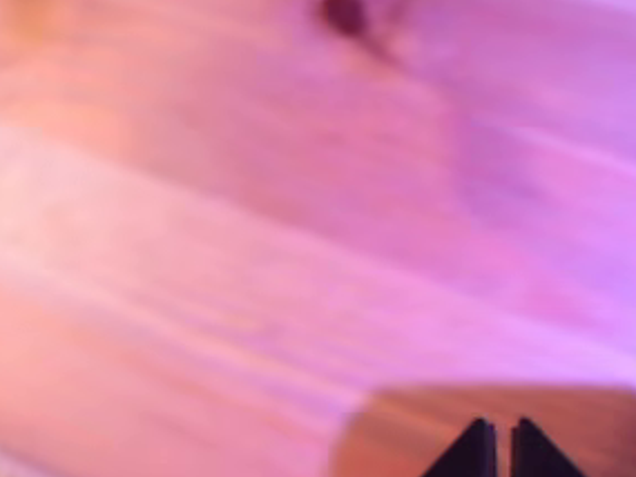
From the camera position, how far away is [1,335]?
1.021 feet

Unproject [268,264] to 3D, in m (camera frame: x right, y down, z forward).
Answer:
(-0.013, 0.007, 0.286)

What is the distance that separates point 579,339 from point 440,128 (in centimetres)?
7.1

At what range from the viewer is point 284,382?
276 millimetres

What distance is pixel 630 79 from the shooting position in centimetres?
26.1

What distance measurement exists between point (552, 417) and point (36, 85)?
0.19 m

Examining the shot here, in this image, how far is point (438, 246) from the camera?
269 millimetres

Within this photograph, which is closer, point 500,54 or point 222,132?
point 500,54

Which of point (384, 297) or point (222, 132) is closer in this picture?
point (384, 297)

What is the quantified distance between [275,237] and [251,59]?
0.06 metres

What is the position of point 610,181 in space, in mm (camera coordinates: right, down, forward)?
(76, -15, 256)

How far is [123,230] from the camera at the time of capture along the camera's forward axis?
305 mm

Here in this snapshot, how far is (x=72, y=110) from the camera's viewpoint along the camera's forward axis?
32.2 cm

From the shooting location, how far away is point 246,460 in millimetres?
274

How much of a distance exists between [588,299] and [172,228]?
0.397ft

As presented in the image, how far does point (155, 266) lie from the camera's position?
0.980ft

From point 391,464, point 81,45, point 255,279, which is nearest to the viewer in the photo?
point 391,464

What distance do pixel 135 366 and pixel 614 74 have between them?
0.15 meters

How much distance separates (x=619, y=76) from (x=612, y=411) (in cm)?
8.9

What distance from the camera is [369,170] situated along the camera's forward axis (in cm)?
28.2

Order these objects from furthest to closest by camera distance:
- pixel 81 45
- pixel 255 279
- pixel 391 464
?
pixel 81 45 → pixel 255 279 → pixel 391 464

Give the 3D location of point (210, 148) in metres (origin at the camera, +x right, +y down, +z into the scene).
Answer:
(-0.030, -0.026, 0.302)

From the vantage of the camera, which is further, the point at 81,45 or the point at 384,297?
the point at 81,45
